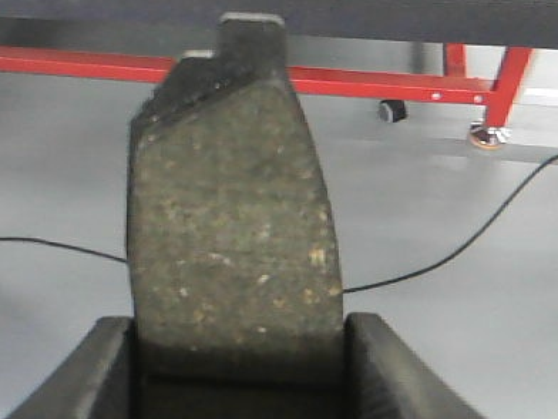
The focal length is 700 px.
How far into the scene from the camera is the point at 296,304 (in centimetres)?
11.6

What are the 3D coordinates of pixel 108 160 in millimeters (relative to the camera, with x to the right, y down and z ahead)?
(-390, -113, 1597)

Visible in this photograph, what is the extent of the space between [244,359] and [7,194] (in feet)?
5.06

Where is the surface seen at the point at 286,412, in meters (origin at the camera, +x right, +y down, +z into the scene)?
(0.001, 0.034, 0.120)

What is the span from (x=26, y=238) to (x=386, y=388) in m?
1.48

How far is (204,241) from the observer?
0.385 ft

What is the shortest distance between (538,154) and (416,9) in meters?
1.12

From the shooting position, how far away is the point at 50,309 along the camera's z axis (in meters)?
1.36

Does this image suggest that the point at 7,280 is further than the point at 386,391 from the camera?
Yes

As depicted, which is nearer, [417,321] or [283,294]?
[283,294]

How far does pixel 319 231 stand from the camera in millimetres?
119

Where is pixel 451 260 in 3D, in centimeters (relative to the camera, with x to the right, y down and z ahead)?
(34.6, 10.1, 144.1)

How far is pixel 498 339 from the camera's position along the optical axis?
1.33 m

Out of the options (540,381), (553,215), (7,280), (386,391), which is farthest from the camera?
(553,215)

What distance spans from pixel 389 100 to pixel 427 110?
0.343ft

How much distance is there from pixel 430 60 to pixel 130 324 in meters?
1.75

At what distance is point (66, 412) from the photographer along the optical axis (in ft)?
0.28

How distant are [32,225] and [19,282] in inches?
5.64

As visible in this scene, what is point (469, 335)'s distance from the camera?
133.6 centimetres

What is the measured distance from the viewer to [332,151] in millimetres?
1630

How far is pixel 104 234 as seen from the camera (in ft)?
4.82

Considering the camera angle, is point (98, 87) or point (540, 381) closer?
point (540, 381)

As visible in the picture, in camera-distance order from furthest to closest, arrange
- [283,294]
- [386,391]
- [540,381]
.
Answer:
[540,381] > [283,294] > [386,391]
